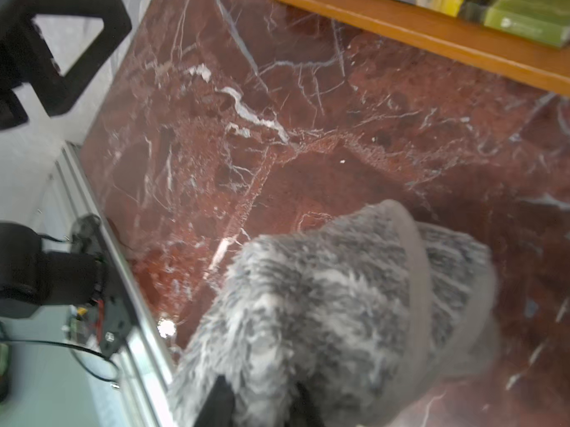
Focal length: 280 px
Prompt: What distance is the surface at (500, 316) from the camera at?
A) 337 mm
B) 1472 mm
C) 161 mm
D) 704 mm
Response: C

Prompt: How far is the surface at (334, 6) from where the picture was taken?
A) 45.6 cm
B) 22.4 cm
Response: B

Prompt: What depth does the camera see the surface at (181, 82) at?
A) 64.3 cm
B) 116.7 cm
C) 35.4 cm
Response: C

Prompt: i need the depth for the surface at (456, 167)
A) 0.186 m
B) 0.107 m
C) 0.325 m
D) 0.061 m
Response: A

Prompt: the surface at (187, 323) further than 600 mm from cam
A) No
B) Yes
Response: A

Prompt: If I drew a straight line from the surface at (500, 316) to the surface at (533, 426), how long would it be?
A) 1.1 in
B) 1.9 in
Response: B

